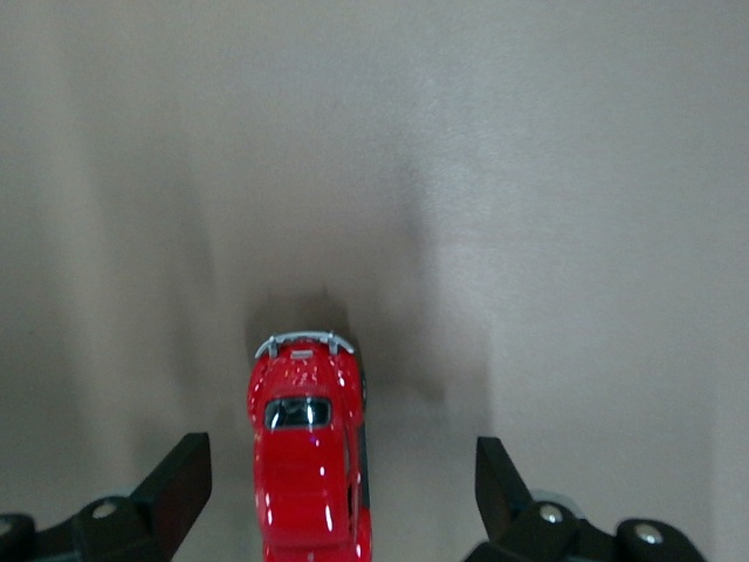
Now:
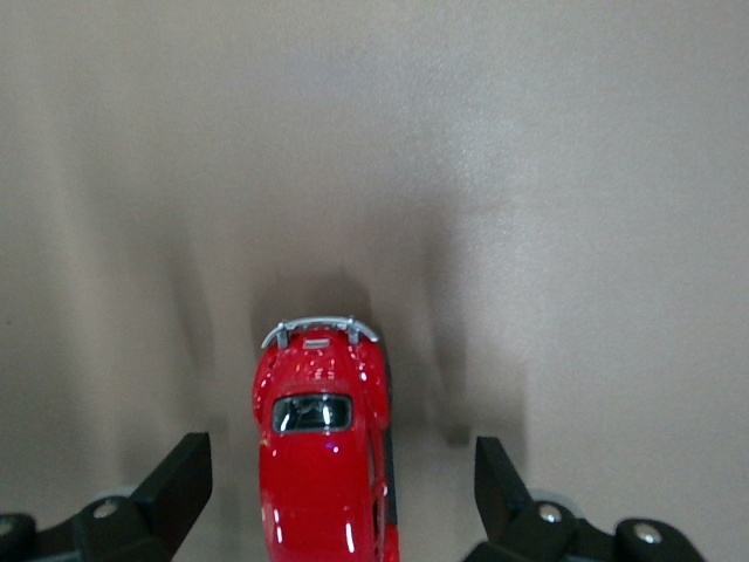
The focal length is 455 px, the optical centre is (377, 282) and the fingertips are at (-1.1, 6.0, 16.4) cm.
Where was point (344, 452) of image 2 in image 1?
[324, 445]
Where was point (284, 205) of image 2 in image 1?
[275, 229]
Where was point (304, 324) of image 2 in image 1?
[292, 338]
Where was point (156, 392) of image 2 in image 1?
[157, 392]
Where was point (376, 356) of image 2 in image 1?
[352, 365]
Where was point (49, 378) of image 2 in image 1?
[57, 379]
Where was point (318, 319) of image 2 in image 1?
[304, 333]
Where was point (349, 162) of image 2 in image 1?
[332, 183]
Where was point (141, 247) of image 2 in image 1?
[145, 258]
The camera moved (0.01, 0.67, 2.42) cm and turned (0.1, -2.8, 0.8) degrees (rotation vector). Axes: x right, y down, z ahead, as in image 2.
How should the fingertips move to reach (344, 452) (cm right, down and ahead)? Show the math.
Match in image 1: (324, 445)
Lens distortion: small
With the camera's turn undone = (324, 445) rotated by (-0.1, 2.8, -0.8) degrees = (349, 446)
Shift in y = 446 - 452 = -6 px, too small to triangulate
Depth ≈ 12.6 cm
Right of the camera = (x - centre x) × depth / focal length = (344 - 377) × 12.6 / 455 = -0.9 cm
Down from the camera = (y - centre y) × depth / focal length = (452 - 282) × 12.6 / 455 = 4.7 cm
From the fingertips = (right, down, depth) - fingertips = (-0.9, 4.7, 12.6) - (-1.1, 6.0, 16.4) = (0.2, -1.3, -3.8) cm
Between the fingers? maybe
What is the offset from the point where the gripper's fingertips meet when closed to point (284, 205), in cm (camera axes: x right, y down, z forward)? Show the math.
Match in image 1: (275, 229)
Lens distortion: small
With the camera's turn undone = (275, 229) rotated by (-0.1, 2.8, -0.8) degrees = (297, 232)
Shift in y = 232 - 205 = 27 px
Pixels from centre = 232 - 282 = -50 px
Depth = (focal length × move down - pixels from centre × move ahead) / shift = (455 × 0.67 - (-50) × 2.42) / 27 = (304.85 - (-121)) / 27 = 425.85 / 27 = 15.8 cm
Right of the camera = (x - centre x) × depth / focal length = (284 - 377) × 15.8 / 455 = -3.2 cm
Down from the camera = (y - centre y) × depth / focal length = (205 - 282) × 15.8 / 455 = -2.7 cm
From the fingertips = (right, down, depth) - fingertips = (-3.2, -2.7, 15.8) - (-1.1, 6.0, 16.4) = (-2.1, -8.7, -0.6) cm
Between the fingers? no
